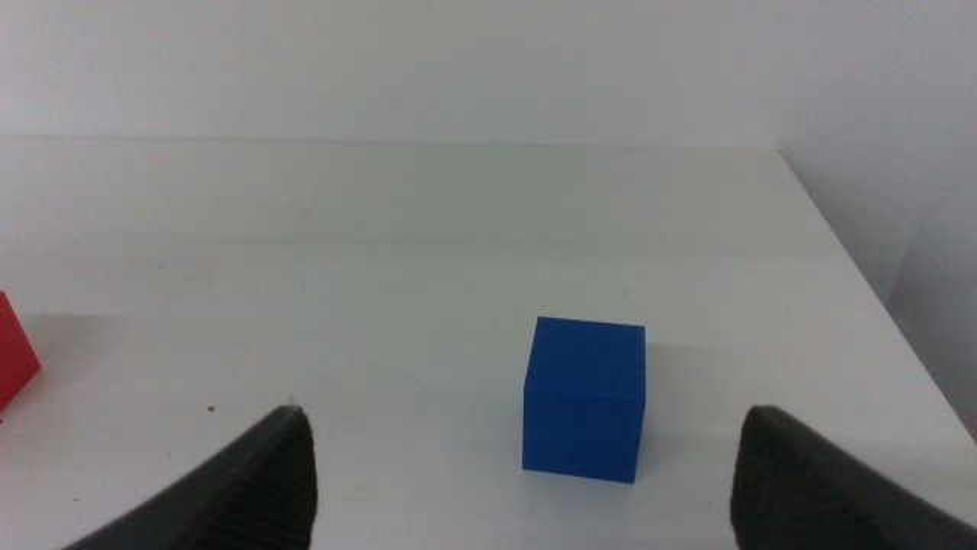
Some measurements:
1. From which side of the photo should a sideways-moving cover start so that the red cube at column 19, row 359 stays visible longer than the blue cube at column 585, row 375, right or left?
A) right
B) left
A
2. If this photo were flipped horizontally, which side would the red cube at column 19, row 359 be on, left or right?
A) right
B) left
A
